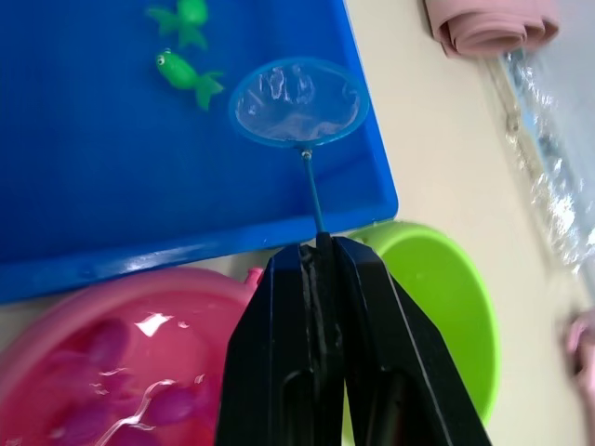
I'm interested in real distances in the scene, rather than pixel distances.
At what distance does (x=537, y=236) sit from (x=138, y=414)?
1.521 feet

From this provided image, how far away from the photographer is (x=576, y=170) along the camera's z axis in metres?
0.48

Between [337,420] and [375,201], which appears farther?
[375,201]

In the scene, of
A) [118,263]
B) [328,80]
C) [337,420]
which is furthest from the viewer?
[328,80]

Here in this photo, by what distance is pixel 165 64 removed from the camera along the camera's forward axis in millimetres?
202

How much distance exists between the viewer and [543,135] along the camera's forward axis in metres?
0.48

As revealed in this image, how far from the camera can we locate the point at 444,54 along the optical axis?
16.67 inches

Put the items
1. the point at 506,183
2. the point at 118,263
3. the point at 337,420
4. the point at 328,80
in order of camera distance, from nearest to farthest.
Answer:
the point at 337,420
the point at 118,263
the point at 328,80
the point at 506,183

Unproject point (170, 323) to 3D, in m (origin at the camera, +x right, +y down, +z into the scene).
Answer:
(-0.059, 0.048, 0.169)

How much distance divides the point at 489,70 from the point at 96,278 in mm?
521

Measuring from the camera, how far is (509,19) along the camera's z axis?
1.310 ft

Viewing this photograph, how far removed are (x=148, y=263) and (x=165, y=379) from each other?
0.07 m

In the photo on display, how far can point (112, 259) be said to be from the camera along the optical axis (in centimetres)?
13.0

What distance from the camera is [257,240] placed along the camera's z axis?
6.48 inches

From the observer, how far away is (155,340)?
0.17m

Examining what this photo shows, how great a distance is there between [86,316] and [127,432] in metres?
0.07

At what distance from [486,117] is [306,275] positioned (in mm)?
451

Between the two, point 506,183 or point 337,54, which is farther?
point 506,183

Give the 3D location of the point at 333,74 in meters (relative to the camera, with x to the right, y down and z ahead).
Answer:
(0.018, -0.075, 0.187)

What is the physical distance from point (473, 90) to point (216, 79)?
0.34m

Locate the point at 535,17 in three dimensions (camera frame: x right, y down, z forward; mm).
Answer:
(277, -236, 419)

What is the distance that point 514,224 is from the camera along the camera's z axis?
0.42m

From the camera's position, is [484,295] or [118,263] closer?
[118,263]
